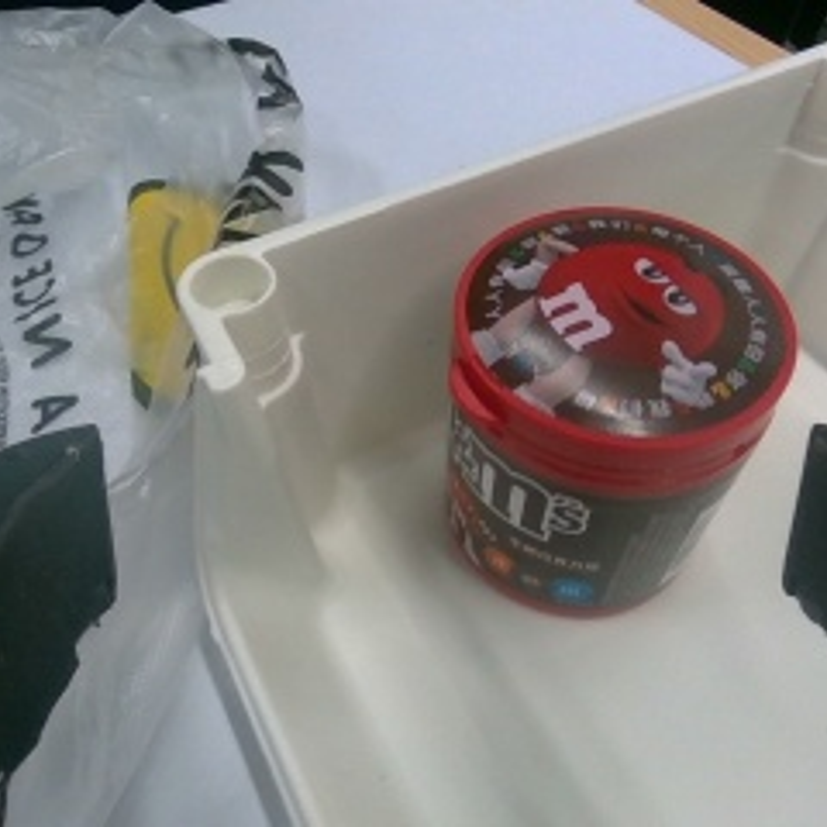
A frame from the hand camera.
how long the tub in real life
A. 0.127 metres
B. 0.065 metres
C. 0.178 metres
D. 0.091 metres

D.

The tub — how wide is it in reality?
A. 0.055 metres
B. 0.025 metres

A.

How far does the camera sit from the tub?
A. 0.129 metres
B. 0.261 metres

A.

